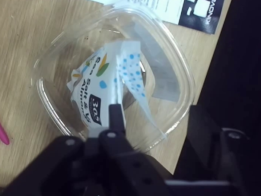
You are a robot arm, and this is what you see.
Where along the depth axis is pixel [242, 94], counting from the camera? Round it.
146 centimetres
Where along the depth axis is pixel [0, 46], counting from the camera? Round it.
36 centimetres
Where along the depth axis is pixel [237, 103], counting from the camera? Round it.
146 centimetres
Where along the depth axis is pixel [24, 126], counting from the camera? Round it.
40 centimetres
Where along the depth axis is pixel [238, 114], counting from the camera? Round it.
147 centimetres
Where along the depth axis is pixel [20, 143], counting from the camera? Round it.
40 centimetres
